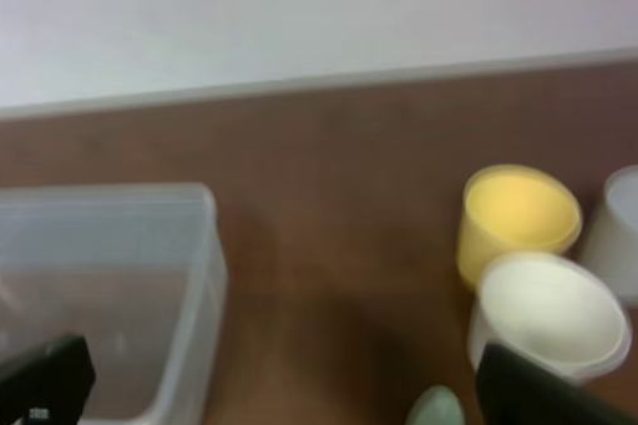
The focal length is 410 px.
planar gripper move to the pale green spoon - right by 10.7 centimetres; down by 16.8 centimetres
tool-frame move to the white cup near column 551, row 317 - right by 18.1 centimetres; down by 9.7 centimetres; forward by 14.6 centimetres
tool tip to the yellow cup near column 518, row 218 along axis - 21.5 centimetres
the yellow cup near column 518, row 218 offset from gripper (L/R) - right by 18.6 centimetres
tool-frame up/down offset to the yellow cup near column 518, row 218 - down by 5.6 centimetres
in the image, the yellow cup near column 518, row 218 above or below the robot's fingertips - above
